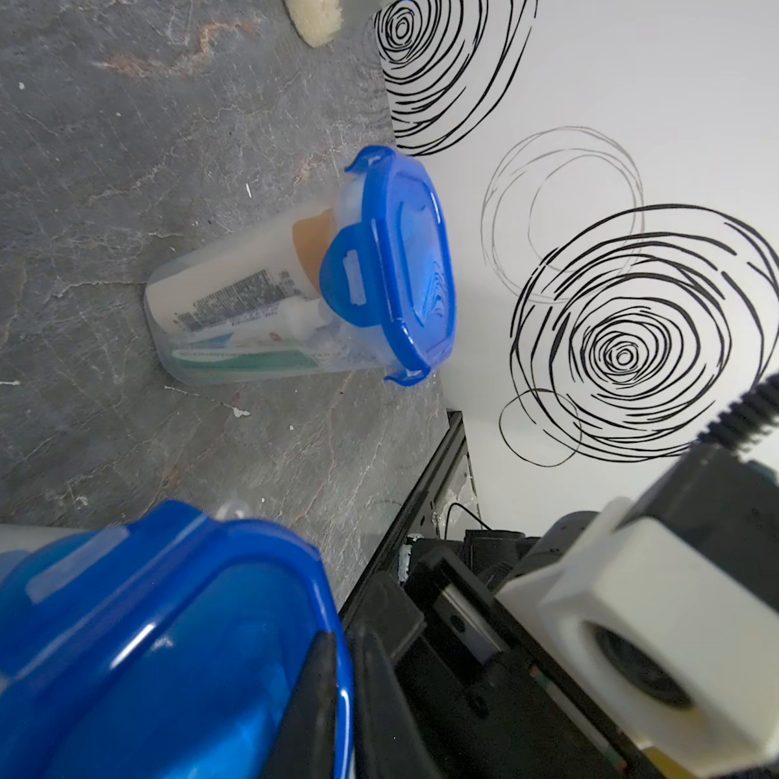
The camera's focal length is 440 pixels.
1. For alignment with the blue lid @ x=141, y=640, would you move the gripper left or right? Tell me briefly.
With the gripper as reference, the blue lid @ x=141, y=640 sits to the left.
